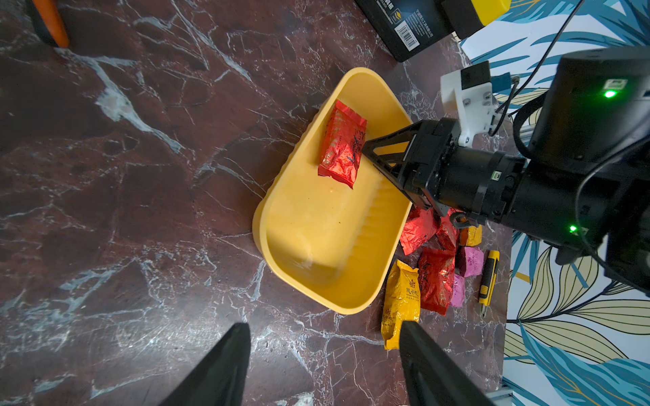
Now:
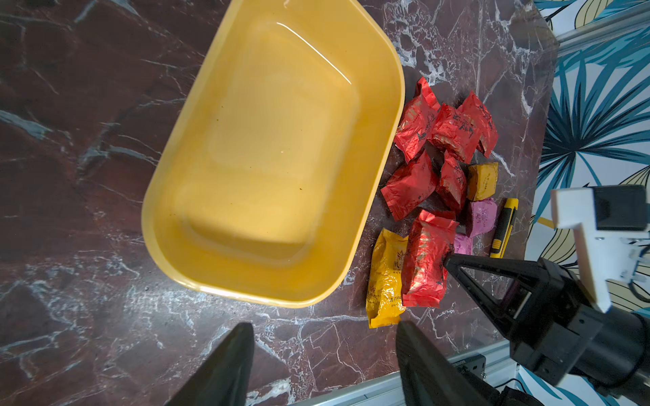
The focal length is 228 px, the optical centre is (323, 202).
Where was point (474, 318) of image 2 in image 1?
[468, 361]
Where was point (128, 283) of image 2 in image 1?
[207, 274]
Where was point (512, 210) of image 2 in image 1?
[495, 261]
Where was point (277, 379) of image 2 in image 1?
[303, 392]
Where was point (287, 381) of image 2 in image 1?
[311, 395]
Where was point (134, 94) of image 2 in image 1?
[239, 131]
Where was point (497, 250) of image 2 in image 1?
[484, 295]
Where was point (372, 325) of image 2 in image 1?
[387, 346]
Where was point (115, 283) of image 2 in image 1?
[198, 272]
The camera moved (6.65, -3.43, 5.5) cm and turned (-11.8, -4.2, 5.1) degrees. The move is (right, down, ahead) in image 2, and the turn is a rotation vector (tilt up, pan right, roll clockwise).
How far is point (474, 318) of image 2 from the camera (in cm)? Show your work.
Match in image 1: (468, 361)
Lens distortion: small, but non-square pixels can throw off triangulation
Estimated depth ≈ 47.0 cm
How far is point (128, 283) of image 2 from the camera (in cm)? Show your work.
Match in image 1: (207, 274)
Lens distortion: small
Without the rotation = (207, 274) rotated by (11.8, 4.2, -5.1) degrees = (236, 232)
Disparity in x = 236 - 128 = 108 px
Pixels from centre = 236 - 323 = -87 px
Depth = (focal length * move right - pixels from centre * move ahead) / disparity = (228 * 6.65 - (-87) * 5.5) / 108 = (1516.2 - (-478.5)) / 108 = 1994.7 / 108 = 18.5 cm
